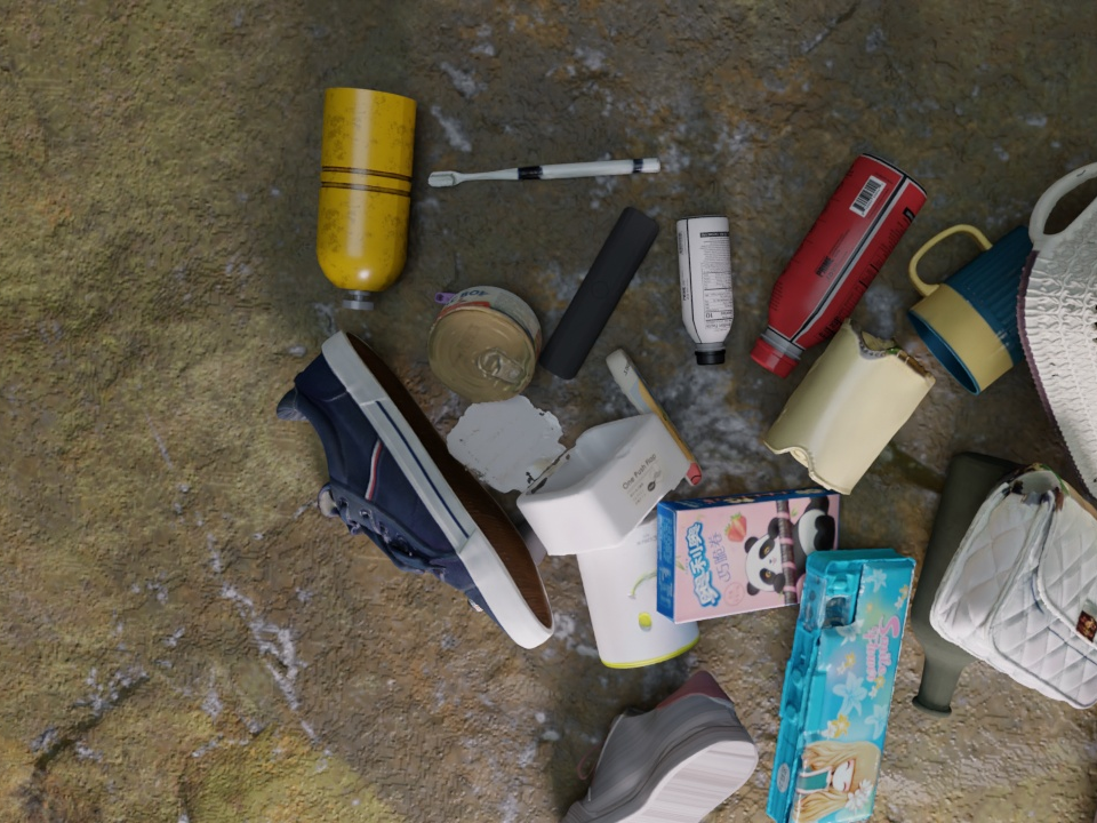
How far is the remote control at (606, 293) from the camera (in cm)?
84.3
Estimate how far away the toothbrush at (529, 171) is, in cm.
83.4
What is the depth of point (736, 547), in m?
0.80
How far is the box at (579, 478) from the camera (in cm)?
81.9
